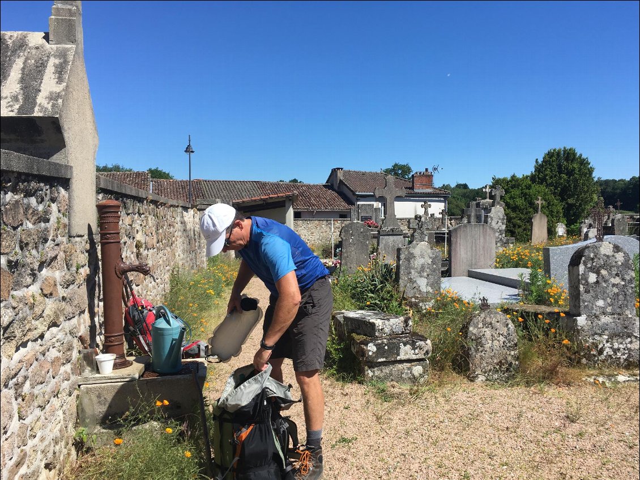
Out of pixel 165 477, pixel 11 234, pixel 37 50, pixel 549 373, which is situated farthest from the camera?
pixel 549 373

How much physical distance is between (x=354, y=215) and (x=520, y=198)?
10.0 meters

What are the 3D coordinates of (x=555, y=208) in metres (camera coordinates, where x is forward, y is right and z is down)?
(23.34, 12.42, -1.67)

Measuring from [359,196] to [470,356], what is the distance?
26678mm

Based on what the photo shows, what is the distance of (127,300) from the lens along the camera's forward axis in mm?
4047

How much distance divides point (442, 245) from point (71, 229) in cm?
1373

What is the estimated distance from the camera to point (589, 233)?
48.1 feet

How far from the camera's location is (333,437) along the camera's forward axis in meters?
3.33

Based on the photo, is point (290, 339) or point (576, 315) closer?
point (290, 339)

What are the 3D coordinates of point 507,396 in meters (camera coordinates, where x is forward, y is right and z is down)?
(4.00, 1.70, 1.41)

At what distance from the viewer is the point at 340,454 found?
3090 mm

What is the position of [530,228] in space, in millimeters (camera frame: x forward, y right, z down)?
(20109, 9564, -515)

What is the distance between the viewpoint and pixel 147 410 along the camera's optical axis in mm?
2887

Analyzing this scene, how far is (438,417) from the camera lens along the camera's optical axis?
3611 mm

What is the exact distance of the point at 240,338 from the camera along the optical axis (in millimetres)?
2916

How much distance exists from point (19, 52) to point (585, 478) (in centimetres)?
468

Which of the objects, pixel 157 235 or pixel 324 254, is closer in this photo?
pixel 157 235

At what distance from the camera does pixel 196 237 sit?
10.8 metres

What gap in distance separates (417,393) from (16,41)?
4.17 m

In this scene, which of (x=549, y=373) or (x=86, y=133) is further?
(x=549, y=373)

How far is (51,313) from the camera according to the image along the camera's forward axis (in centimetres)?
252

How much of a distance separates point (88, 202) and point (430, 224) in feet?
42.1

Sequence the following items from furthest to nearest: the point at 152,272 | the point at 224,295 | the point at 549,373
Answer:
the point at 224,295
the point at 152,272
the point at 549,373
